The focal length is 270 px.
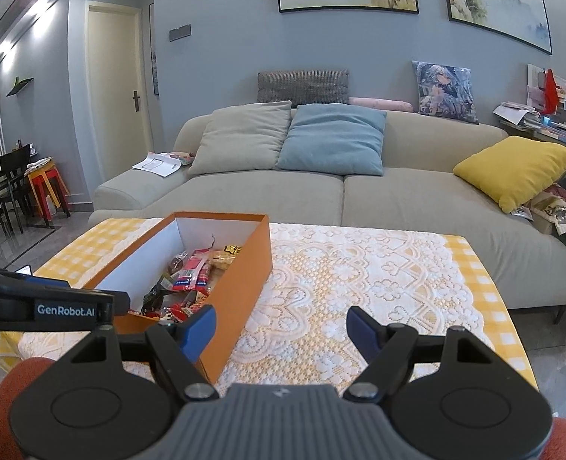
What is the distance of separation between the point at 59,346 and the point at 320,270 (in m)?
0.54

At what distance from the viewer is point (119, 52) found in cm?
213.9

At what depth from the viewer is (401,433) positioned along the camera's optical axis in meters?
0.04

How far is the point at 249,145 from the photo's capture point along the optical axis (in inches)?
47.47

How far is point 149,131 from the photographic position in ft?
9.41

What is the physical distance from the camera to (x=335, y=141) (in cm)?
110.5

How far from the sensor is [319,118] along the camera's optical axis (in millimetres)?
1205

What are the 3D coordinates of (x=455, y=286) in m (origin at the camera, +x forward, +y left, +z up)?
(0.463, -0.339, -0.107)

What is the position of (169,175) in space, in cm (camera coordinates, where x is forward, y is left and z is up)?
(119.6, 51.9, 25.3)

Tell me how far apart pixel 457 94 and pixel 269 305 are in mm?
1423

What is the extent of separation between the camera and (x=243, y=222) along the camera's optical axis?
53.4 centimetres

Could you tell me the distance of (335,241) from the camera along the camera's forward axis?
2.135 feet

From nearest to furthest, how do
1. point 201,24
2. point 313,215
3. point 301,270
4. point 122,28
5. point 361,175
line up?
point 301,270, point 313,215, point 361,175, point 201,24, point 122,28

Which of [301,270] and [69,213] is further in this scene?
[69,213]

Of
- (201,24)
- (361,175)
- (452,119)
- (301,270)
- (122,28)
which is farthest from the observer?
(122,28)

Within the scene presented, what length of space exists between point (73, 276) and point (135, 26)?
3192 mm

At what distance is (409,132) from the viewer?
3.974ft

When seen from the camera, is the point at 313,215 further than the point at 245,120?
No

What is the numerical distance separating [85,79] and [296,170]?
90.44 inches

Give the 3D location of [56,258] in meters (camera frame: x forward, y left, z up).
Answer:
(0.641, 0.691, -0.077)

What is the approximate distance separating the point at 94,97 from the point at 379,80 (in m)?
2.46

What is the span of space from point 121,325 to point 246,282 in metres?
0.20

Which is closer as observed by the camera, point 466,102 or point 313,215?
point 313,215
